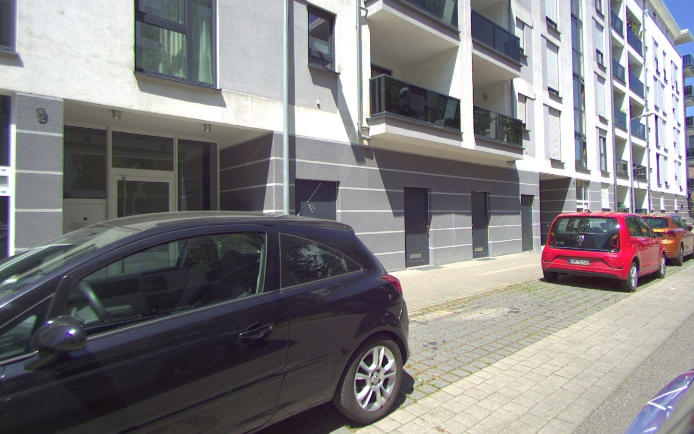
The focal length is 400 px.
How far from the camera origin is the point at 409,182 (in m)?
10.6

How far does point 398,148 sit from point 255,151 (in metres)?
3.83

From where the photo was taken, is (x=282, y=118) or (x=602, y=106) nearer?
(x=282, y=118)

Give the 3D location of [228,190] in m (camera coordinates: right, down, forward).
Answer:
(-2.82, -0.60, 9.45)

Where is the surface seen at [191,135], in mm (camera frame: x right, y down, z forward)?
(-3684, -1846, 9330)

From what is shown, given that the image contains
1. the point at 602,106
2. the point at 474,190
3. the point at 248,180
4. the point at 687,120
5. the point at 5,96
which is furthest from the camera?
the point at 687,120

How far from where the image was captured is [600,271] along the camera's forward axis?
7.78 m

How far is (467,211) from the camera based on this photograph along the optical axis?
41.1 feet

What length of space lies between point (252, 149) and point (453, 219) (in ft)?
21.1

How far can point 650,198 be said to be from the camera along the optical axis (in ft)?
92.1

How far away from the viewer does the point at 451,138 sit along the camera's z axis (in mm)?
11010

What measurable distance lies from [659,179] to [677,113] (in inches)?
373

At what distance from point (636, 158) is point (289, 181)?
30.0 m

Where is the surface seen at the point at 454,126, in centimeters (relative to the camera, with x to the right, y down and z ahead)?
(298, -243, 1111)

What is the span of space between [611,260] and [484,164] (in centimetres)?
620

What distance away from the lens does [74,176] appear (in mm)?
10558

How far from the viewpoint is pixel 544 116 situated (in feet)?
54.1

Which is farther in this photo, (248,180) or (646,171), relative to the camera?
(646,171)

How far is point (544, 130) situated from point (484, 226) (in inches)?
235

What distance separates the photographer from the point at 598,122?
68.6 ft

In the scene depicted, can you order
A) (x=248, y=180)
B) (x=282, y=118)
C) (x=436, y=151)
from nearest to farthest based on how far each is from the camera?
(x=282, y=118) < (x=248, y=180) < (x=436, y=151)

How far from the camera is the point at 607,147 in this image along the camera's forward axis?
73.3 feet

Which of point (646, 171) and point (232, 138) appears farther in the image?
point (646, 171)
